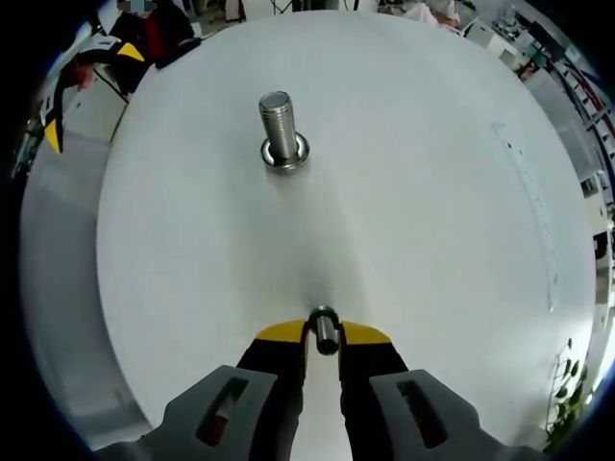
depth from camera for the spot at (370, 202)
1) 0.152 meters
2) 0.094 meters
1) 0.152 meters
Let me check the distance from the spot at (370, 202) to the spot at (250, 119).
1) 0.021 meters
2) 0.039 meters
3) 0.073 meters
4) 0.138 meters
4) 0.138 meters
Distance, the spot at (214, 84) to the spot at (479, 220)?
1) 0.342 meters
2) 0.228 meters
1) 0.342 meters
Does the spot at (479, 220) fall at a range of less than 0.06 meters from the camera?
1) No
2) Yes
1) No
